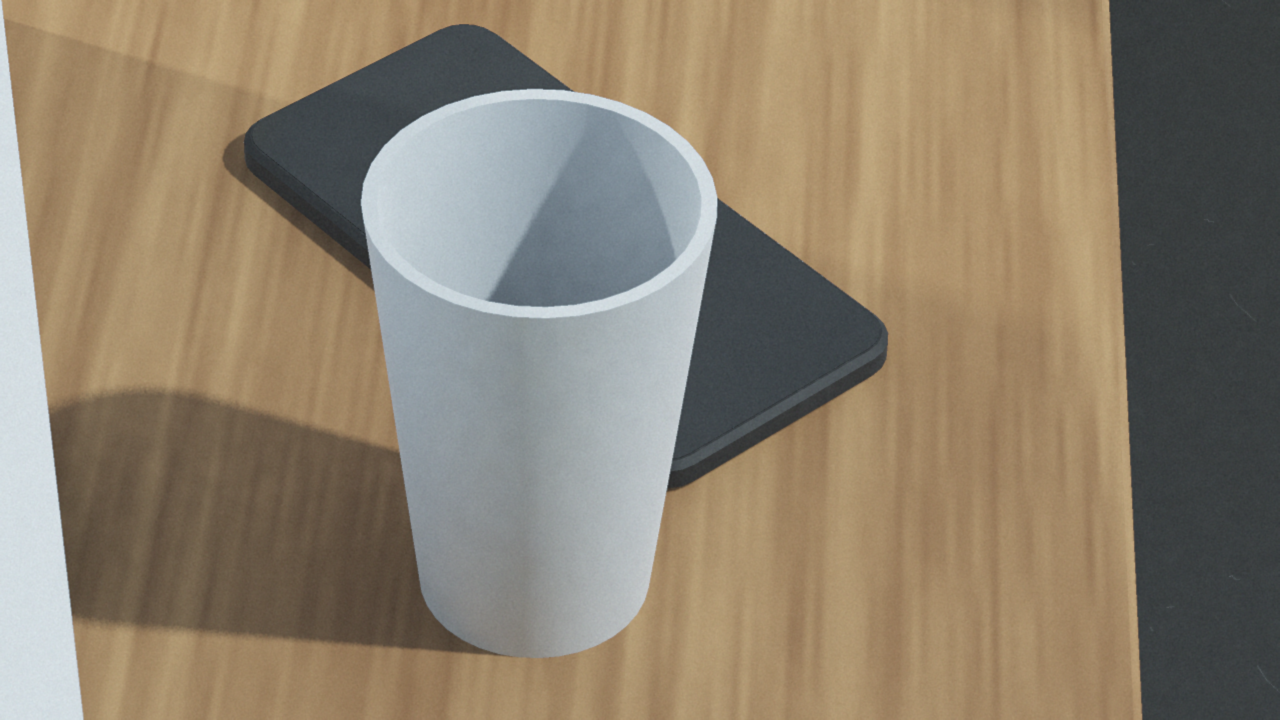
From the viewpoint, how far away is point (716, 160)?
98.9 cm

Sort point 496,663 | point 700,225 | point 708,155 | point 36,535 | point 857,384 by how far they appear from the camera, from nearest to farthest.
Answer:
point 36,535
point 700,225
point 496,663
point 857,384
point 708,155

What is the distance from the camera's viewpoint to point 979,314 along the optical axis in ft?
3.120

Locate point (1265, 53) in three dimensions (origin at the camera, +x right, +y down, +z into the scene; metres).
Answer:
(0.322, -0.158, 2.175)

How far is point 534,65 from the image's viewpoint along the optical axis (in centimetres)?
100.1

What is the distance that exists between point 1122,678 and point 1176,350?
1147mm

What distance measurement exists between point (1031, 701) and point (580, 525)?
102 mm

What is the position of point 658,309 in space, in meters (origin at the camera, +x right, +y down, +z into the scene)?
(0.004, -0.010, 0.803)

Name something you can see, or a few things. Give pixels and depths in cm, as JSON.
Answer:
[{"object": "cup", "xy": [537, 390], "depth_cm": 80.7}]

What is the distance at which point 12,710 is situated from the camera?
24.48 inches

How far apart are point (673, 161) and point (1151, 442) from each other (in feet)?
3.766

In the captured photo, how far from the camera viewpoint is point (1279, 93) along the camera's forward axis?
2150 mm

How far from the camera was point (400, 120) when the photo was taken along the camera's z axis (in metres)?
0.984

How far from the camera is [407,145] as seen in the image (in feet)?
2.722

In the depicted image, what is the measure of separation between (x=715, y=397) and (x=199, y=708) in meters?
0.137

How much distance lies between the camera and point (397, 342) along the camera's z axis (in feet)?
2.685

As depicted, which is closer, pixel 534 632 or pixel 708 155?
pixel 534 632

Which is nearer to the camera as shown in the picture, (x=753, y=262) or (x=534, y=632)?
(x=534, y=632)
